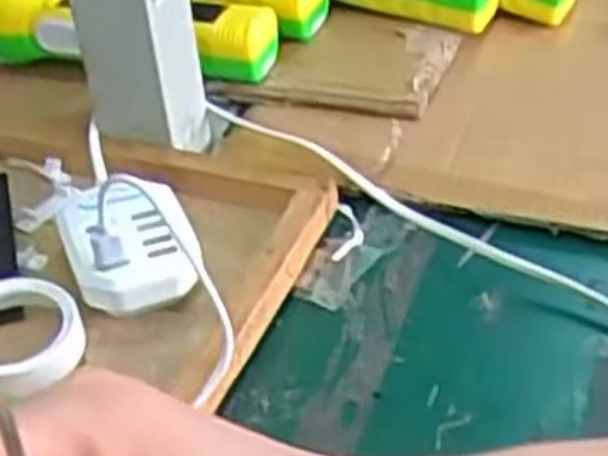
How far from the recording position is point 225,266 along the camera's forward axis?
49.7cm

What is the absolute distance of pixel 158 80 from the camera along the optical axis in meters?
0.533

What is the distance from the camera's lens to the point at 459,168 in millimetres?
541

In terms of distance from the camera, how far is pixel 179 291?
1.505ft

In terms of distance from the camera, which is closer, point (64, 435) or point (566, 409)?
point (64, 435)

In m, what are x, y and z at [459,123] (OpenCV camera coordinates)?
(0.082, -0.054, 0.577)

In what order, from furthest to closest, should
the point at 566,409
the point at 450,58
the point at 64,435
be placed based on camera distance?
1. the point at 450,58
2. the point at 566,409
3. the point at 64,435

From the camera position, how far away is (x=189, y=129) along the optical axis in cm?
55.4

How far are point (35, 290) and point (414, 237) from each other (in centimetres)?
17.3

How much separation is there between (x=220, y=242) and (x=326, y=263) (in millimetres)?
50

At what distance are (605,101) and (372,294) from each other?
0.660 ft

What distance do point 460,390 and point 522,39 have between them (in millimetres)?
277

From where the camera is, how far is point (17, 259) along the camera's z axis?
51.0 cm

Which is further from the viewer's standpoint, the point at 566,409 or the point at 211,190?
the point at 211,190

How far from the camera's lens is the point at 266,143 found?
1.837ft

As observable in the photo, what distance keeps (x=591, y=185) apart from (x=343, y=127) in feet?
0.427

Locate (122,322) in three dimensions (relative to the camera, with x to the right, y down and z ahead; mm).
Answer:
(-76, 40, 469)

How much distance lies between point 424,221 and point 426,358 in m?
0.083

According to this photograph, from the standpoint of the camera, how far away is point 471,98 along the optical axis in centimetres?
59.7

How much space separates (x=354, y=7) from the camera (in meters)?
0.662

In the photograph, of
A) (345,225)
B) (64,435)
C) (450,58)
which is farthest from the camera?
(450,58)

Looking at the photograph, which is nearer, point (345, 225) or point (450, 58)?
point (345, 225)

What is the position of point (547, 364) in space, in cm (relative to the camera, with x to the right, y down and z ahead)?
(10.2, 5.7, 45.0)
